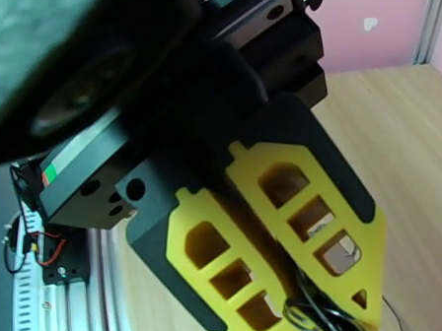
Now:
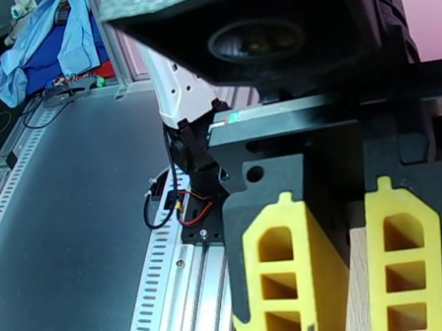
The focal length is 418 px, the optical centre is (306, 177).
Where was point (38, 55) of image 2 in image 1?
out of view
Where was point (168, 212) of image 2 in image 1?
[24, 255]
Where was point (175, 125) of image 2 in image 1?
[16, 164]
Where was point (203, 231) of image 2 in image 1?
[61, 269]
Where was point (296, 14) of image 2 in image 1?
moved
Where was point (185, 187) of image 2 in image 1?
[38, 228]
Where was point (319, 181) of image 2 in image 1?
moved
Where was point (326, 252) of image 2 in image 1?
moved
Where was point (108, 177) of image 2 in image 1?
out of view
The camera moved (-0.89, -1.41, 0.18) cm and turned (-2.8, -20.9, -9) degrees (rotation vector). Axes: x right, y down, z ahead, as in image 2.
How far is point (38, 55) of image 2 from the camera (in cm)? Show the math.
Same point in image 1: out of view, so can't triangulate
Depth: about 78.1 cm
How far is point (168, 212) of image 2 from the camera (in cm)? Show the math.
Same point in image 1: (24, 255)
Lens distortion: too large to triangulate
Depth: about 56.3 cm
